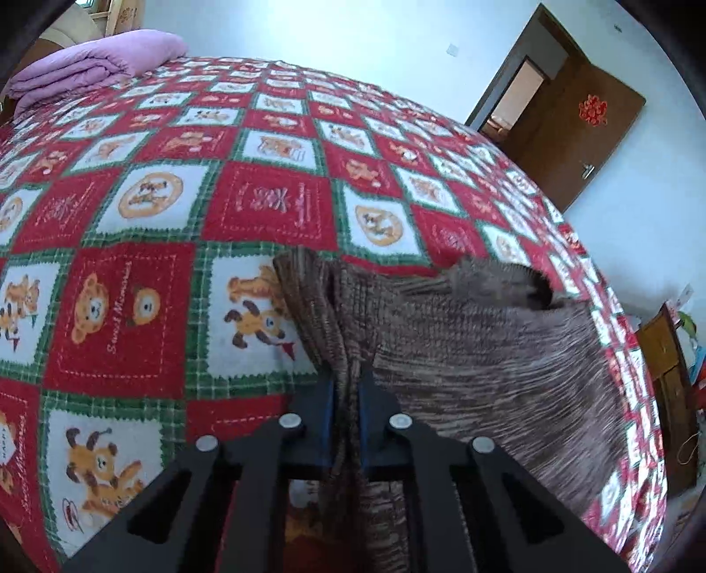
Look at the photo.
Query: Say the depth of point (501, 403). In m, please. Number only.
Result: 0.150
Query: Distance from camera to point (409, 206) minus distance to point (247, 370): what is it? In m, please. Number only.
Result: 0.144
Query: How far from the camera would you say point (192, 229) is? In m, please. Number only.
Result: 0.143
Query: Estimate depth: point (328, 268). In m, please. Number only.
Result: 0.155
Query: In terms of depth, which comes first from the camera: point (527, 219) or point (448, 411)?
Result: point (448, 411)
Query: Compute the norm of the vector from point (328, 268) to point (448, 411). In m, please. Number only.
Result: 0.107
